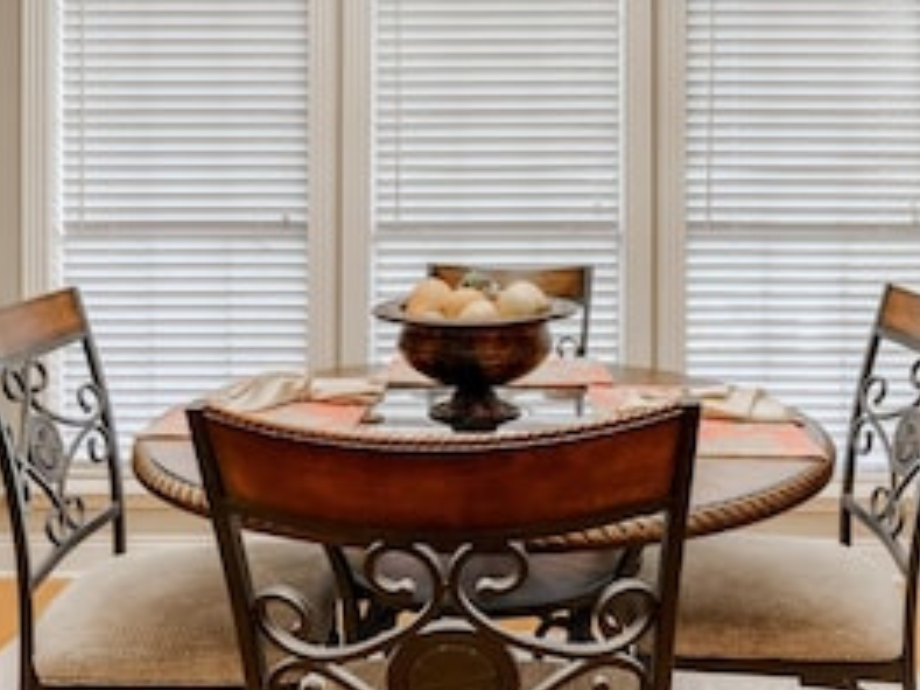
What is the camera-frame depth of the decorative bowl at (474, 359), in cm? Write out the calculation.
Edges: (377, 315), (552, 315)
True size across the view ≈ 28.4 cm
Size in the image = 552 − 377 = 175 px
Focal length ≈ 1030 px
Depth = focal length × true size / size in the image = 1030 × 28.4 / 175 = 167.2 cm
